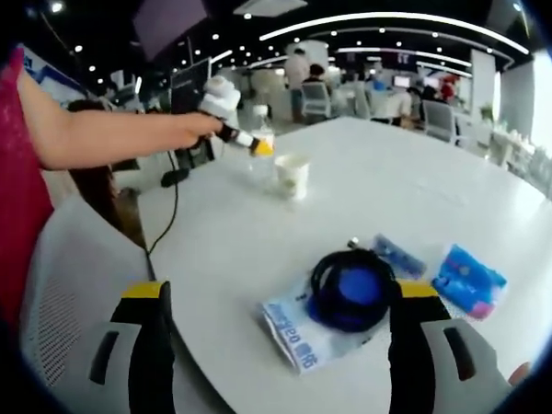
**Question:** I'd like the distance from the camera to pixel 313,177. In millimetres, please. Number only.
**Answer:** 487

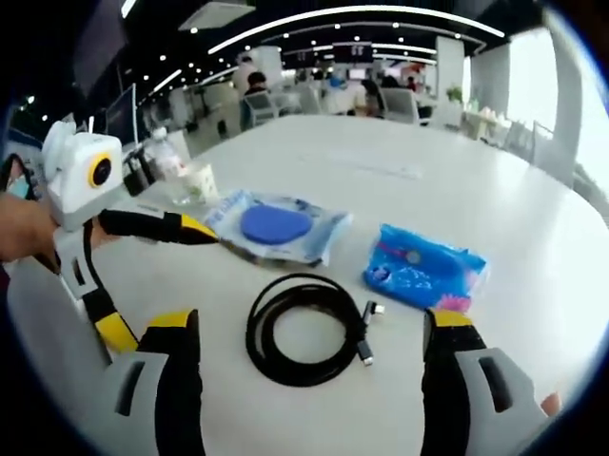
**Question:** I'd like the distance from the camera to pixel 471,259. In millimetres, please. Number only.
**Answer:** 166

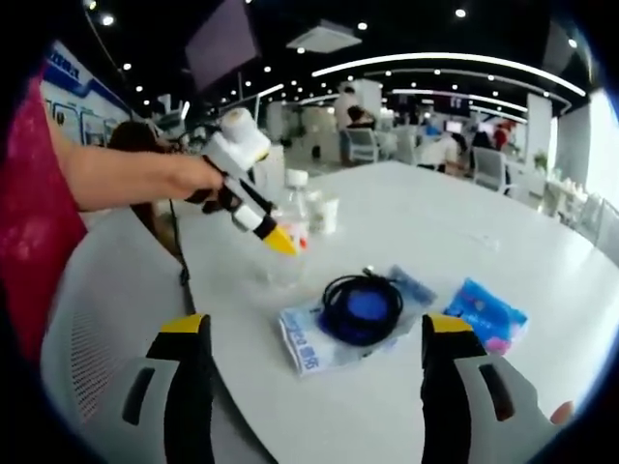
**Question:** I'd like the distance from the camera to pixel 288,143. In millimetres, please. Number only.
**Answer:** 4861

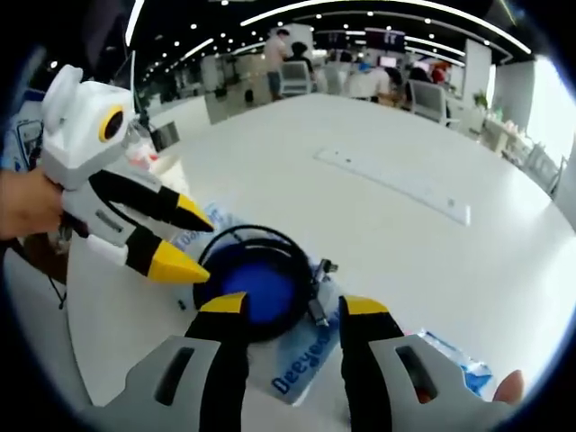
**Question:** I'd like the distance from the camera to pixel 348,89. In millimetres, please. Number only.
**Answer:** 1873

